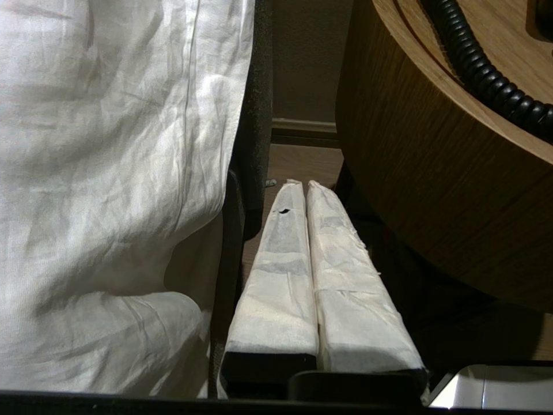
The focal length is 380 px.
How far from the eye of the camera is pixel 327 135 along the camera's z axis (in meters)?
0.840

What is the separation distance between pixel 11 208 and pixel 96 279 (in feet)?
0.154

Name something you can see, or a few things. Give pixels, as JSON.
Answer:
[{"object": "cord", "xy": [510, 98]}]

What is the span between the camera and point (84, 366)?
0.518 ft

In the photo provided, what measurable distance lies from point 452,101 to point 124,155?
0.168m

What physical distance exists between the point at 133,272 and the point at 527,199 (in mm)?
213

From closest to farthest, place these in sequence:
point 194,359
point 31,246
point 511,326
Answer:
point 31,246 < point 194,359 < point 511,326

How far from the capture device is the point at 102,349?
0.543 feet

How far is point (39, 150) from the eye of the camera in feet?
0.485

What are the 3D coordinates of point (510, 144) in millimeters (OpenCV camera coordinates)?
(116, -31, 186)

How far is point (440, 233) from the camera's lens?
0.284 metres

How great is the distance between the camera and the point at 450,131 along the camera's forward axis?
20.8 centimetres

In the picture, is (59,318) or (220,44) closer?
(59,318)

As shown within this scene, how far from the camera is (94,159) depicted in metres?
0.167

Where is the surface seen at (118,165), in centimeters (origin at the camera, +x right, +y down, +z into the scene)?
(-7.5, -2.0, 17.6)

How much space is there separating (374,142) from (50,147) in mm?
215

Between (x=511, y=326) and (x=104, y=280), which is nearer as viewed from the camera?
(x=104, y=280)

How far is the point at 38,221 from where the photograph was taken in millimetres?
146
